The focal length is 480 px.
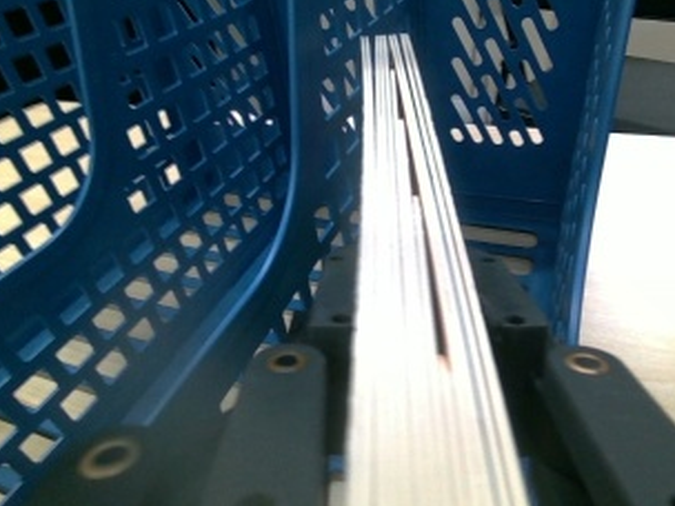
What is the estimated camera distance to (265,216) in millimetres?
291

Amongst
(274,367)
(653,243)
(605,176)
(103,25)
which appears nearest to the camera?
(274,367)

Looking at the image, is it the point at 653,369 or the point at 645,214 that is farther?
the point at 645,214

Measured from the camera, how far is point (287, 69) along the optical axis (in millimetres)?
268

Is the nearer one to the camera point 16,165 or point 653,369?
point 653,369

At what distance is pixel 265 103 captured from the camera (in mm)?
272

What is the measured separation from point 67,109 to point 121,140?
0.098 metres

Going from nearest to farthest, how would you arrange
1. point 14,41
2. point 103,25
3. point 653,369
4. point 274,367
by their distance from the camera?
1. point 274,367
2. point 103,25
3. point 653,369
4. point 14,41

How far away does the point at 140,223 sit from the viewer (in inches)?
8.05

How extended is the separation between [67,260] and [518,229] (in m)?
0.227

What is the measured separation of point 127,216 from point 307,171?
0.087 meters

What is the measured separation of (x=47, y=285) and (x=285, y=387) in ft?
0.456

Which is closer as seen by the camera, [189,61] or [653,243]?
[189,61]

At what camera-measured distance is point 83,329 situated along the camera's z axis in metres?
0.186

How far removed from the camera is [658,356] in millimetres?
203

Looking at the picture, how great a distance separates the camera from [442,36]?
0.249 metres

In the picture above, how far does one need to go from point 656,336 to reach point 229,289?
0.214 meters

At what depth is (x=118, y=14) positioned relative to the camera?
7.03 inches

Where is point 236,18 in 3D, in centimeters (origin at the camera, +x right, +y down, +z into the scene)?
(-4.8, -11.4, 23.8)

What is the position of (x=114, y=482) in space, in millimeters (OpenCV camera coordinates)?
(-25, 26, 56)

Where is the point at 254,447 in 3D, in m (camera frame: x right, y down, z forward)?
(-0.009, 0.022, 0.055)

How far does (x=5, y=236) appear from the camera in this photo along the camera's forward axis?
0.785ft

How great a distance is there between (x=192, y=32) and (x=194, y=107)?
0.104ft
